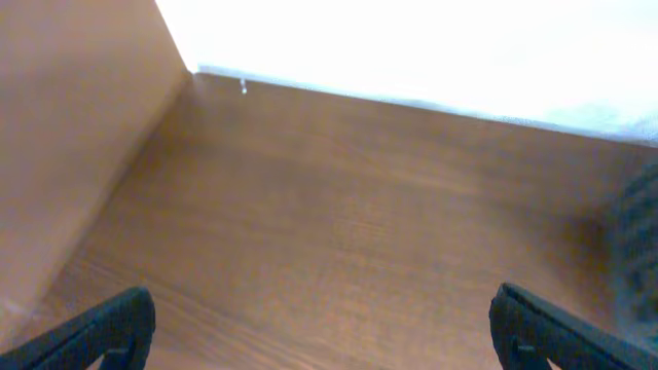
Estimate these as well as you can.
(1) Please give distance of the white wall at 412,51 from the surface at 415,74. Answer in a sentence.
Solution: The straight-line distance between the white wall at 412,51 and the surface at 415,74 is 38 mm.
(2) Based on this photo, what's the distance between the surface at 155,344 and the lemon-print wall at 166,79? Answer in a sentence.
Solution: There isn't a lemon-print wall in this view.
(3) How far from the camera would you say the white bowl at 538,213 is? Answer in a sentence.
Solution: No white bowl in view, so I can't say.
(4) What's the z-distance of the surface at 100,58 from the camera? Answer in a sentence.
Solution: The depth of the surface at 100,58 is 430 mm.
